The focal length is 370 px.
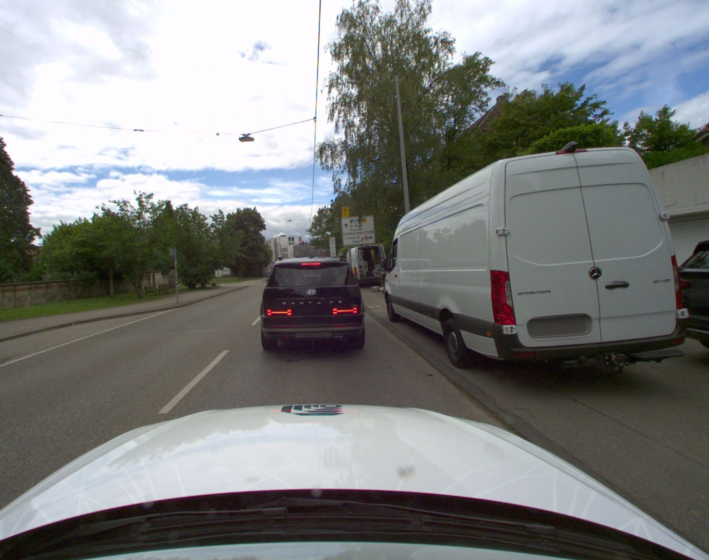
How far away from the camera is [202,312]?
44.7ft

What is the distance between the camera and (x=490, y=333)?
4.42 meters

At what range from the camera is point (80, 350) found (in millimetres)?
7681

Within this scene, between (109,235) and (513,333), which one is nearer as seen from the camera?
(513,333)

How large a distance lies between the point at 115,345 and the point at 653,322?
9240 millimetres

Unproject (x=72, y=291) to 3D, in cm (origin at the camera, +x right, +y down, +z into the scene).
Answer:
(-1909, 82, 2292)

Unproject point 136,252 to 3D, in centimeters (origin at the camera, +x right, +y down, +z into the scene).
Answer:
(-1317, -166, 2082)

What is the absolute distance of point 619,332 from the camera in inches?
169

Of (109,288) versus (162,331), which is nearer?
(162,331)

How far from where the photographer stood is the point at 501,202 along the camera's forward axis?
427 centimetres

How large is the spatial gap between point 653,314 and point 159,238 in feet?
75.6

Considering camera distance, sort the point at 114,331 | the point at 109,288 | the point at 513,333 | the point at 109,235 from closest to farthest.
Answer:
the point at 513,333
the point at 114,331
the point at 109,235
the point at 109,288

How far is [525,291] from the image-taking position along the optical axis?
4.16 metres

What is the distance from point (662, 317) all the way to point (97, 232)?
27429mm

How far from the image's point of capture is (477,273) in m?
4.61

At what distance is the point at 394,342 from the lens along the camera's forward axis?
734 centimetres

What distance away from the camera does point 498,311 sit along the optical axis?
4289 mm

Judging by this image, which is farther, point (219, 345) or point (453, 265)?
point (219, 345)

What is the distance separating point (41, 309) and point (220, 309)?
33.5 feet

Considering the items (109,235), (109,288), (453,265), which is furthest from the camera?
(109,288)

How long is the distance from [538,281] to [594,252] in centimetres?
64

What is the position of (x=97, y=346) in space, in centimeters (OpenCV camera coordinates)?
(-595, 153, 794)

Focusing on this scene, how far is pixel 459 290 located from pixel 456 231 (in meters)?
0.79
